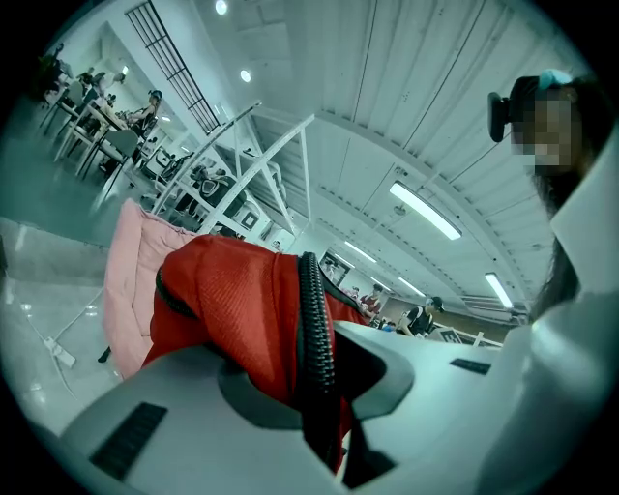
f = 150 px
Prompt: The spot at pixel (x=390, y=312): less than 3 m from camera? True or false?
Response: False

Prompt: depth from camera for the spot at pixel (x=284, y=130)
In m, please.
Response: 0.98 m

Prompt: How far from the camera would you say the spot at pixel (x=328, y=242) is in m?
Response: 4.46 m

